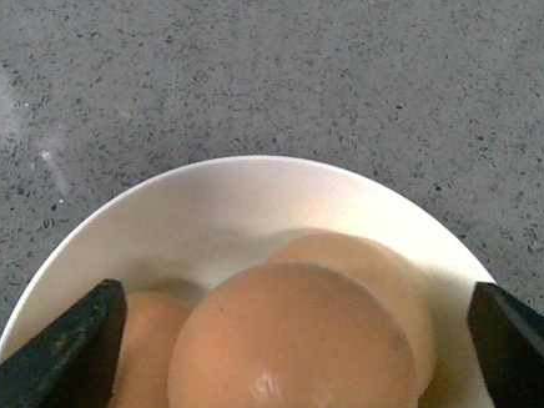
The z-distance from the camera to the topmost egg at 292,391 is 7.0 cm.
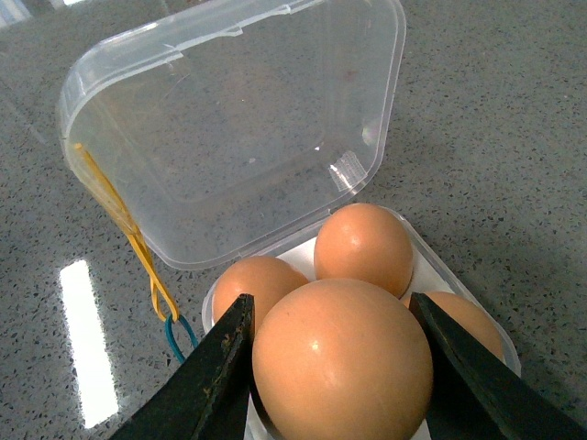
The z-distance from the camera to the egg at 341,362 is 6.8 cm.
